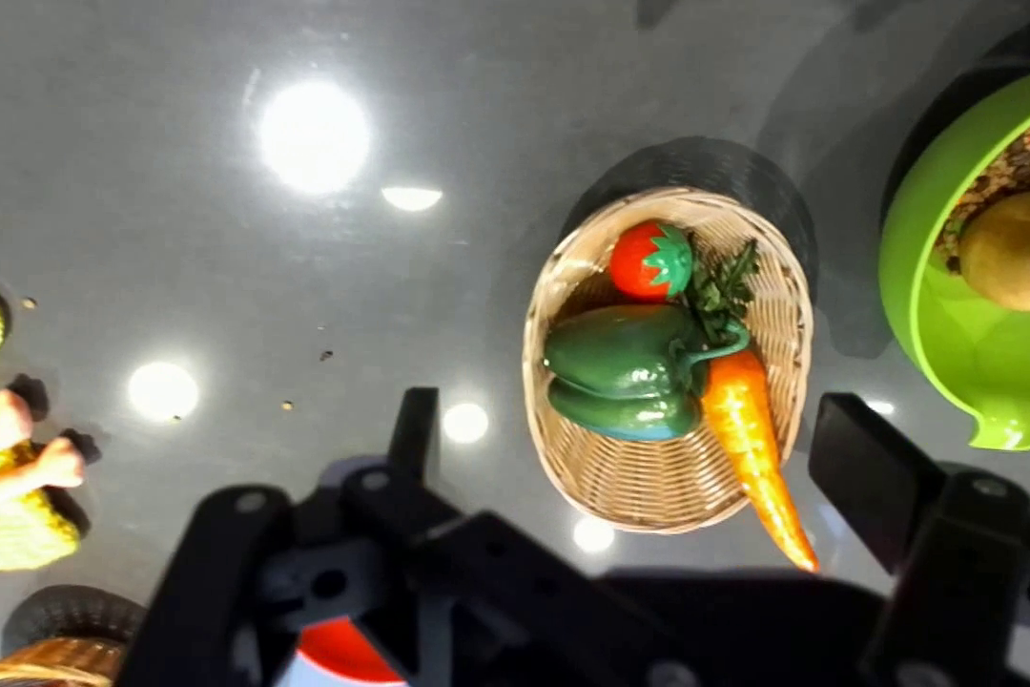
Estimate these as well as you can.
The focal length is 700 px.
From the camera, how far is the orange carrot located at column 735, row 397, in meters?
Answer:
0.401 m
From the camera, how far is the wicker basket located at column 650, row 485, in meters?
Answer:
0.466 m
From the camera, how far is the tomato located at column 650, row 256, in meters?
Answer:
0.370 m
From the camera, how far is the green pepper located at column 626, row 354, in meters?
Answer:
0.361 m
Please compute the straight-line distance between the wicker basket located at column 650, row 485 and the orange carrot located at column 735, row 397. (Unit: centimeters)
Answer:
9.7 cm
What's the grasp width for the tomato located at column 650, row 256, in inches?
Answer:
1.7 in
